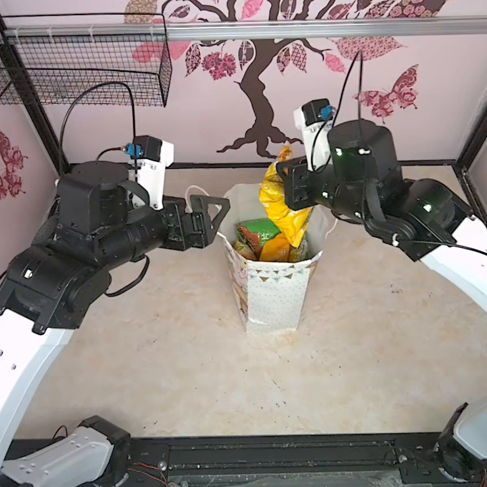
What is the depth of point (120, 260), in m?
0.487
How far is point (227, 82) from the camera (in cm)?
107.2
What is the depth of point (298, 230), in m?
0.658
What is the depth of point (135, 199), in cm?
56.6
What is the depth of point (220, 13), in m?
0.939
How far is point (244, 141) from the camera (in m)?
1.221
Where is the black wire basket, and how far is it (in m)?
(121, 62), 1.093 m
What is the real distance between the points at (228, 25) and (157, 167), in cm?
54.5
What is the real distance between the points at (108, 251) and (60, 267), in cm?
6.3
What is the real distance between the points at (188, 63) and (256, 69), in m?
0.167
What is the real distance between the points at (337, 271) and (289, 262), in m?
0.332
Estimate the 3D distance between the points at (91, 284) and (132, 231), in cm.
8.8
